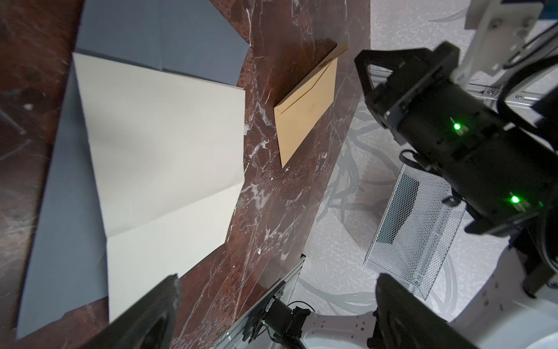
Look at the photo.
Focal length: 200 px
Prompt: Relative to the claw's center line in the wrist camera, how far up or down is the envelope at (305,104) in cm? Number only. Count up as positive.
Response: 3.5

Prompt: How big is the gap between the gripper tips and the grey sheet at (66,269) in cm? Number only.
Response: 13.3

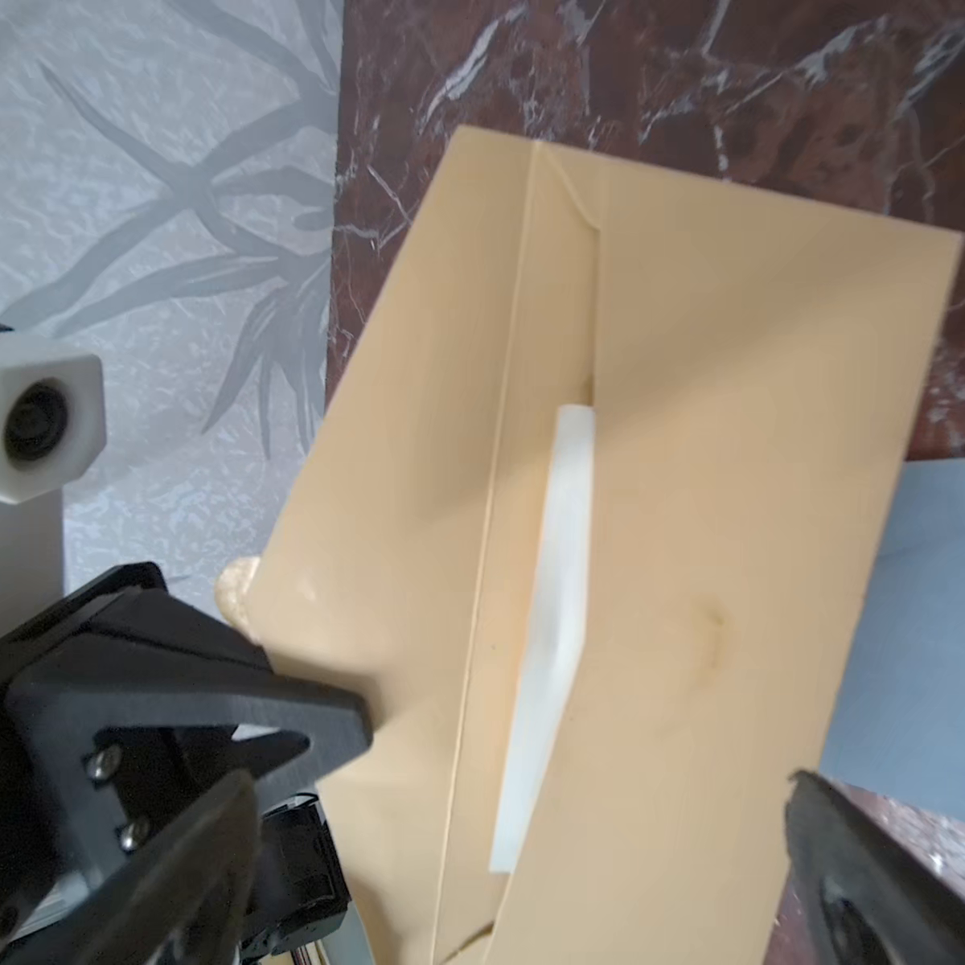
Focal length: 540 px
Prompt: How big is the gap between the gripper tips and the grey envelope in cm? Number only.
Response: 16.6

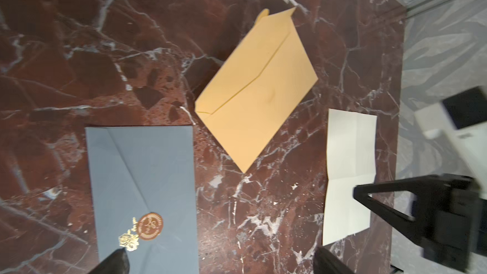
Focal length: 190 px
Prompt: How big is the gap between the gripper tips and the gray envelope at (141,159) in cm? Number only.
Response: 15.1

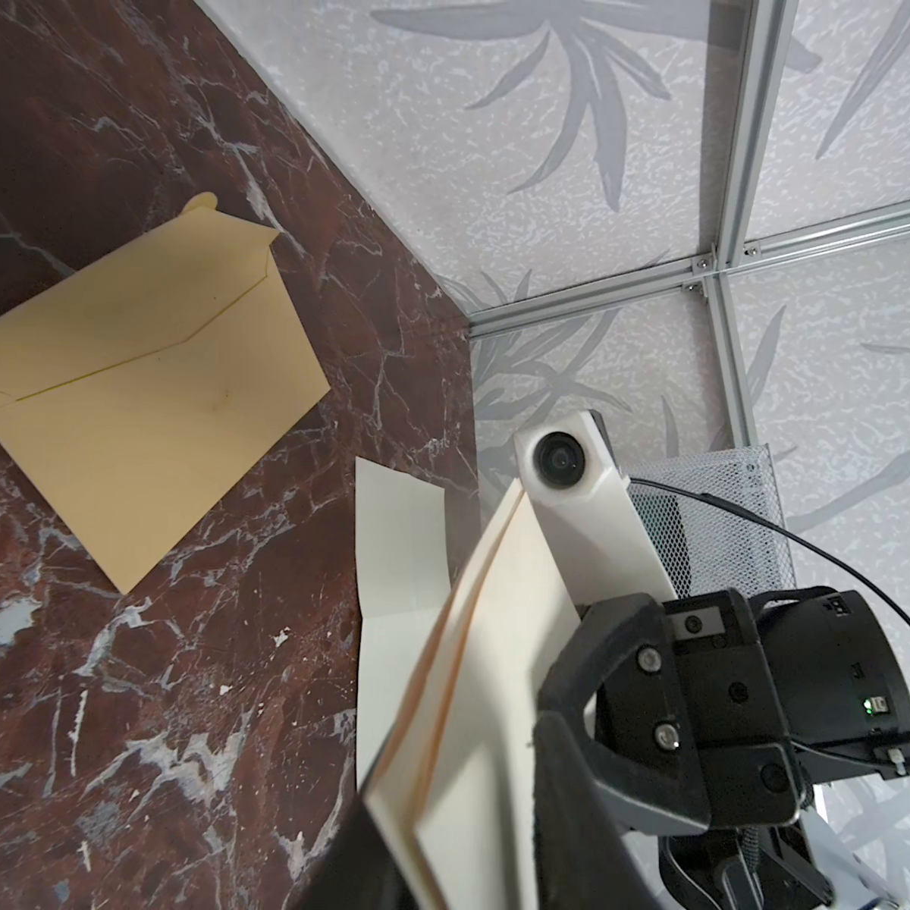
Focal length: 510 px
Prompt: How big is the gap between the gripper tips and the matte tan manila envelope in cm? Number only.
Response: 26.9

